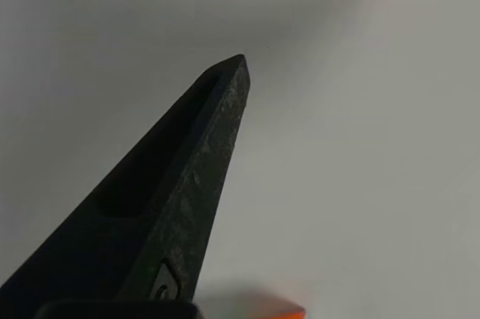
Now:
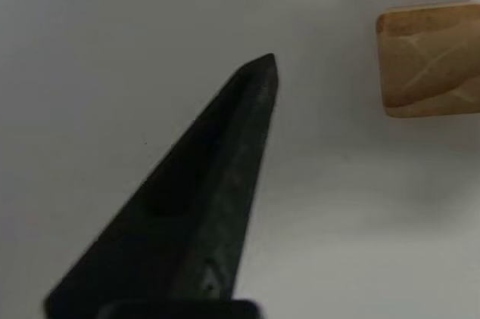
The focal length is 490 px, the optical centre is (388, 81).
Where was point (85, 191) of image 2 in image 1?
[175, 65]
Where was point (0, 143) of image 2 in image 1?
[130, 41]
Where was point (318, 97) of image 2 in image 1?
[300, 5]
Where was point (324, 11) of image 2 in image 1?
out of view
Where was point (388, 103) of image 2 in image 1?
out of view
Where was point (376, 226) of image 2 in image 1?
[332, 70]
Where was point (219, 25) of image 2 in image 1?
out of view
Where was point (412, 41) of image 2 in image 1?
out of view
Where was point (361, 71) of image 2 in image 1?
out of view
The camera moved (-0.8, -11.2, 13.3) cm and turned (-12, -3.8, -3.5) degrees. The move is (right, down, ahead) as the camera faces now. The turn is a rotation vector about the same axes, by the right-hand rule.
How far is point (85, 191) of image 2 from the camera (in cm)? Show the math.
Same point in image 1: (175, 65)
Lens distortion: small
Corrected for the turn = (175, 65) rotated by (12, 3.8, 3.5) degrees = (211, -50)
Disparity in y = -50 − 191 = -241 px
Pixels from centre = -50 − 81 = -131 px
Depth = (focal length × move down − pixels from centre × move ahead) ÷ disparity = (490 × (-11.2) − (-131) × 13.3) ÷ (-241) = (-5488 − (-1742.3)) ÷ (-241) = -3745.7 ÷ (-241) = 15.5 cm
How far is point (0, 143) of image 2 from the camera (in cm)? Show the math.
Same point in image 1: (130, 41)
Lens distortion: too large to triangulate
Depth by eye ≈ 15.3 cm
